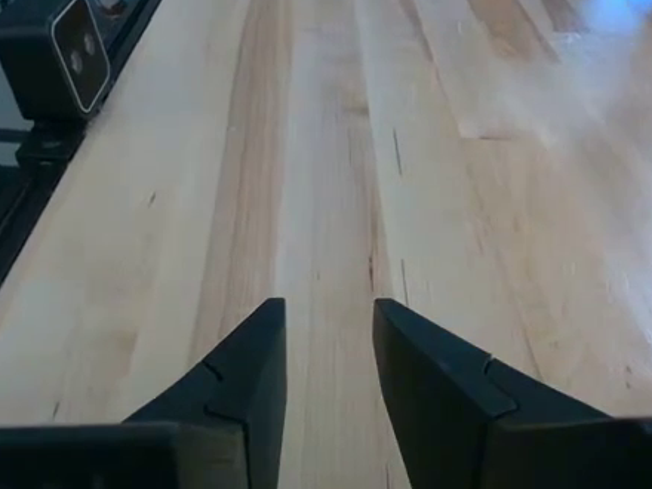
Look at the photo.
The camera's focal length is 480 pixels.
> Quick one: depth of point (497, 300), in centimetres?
approximately 18 centimetres
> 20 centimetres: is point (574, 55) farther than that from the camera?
yes
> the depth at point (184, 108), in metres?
approximately 0.24 metres
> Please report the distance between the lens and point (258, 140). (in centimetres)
approximately 23 centimetres
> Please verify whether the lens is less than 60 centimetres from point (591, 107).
yes
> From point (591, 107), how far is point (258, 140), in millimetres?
approximately 194 millimetres
